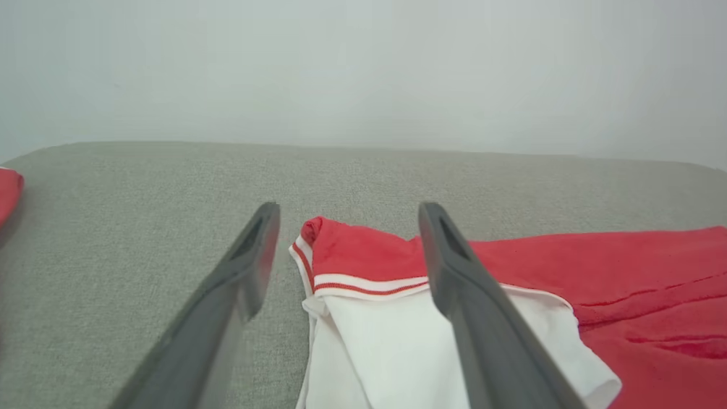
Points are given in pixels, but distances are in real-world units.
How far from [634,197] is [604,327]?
0.257 m

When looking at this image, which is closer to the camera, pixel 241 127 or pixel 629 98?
pixel 241 127

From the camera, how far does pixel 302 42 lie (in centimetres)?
47.5

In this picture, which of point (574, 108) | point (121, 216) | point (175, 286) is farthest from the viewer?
point (574, 108)

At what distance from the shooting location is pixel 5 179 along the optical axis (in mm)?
242

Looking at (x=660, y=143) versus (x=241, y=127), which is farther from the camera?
(x=660, y=143)

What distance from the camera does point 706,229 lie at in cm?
33.9

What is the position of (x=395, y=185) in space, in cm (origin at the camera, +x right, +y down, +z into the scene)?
(3.1, -1.9, 34.8)

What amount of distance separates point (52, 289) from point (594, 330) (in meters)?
0.335

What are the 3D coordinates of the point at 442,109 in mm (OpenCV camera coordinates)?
(129, -156, 576)

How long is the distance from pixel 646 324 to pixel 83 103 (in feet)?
2.138

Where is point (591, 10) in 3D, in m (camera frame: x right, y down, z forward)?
(0.349, -0.298, 0.533)

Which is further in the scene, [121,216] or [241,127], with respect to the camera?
[241,127]

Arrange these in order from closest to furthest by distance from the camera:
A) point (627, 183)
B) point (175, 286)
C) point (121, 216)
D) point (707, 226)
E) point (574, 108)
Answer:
point (175, 286)
point (121, 216)
point (707, 226)
point (627, 183)
point (574, 108)

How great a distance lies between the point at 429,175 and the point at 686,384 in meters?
0.253

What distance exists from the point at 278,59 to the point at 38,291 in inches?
15.34

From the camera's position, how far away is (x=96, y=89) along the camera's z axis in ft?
1.469

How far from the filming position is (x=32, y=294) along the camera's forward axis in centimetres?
19.3

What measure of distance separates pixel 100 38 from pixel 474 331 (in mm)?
556

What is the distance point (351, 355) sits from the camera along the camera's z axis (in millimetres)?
172

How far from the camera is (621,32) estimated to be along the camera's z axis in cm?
56.4

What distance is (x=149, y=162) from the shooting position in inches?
12.86

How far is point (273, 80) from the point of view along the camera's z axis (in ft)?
1.618
